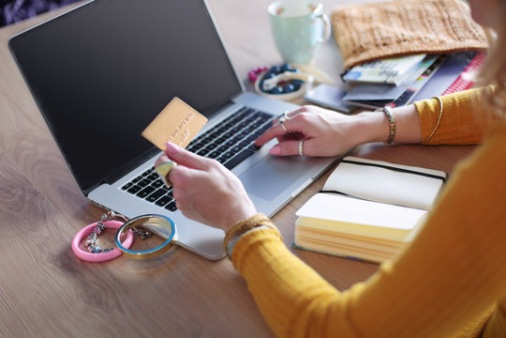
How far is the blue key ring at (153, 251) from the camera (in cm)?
82.6
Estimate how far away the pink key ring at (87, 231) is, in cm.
81.7
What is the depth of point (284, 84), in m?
1.238
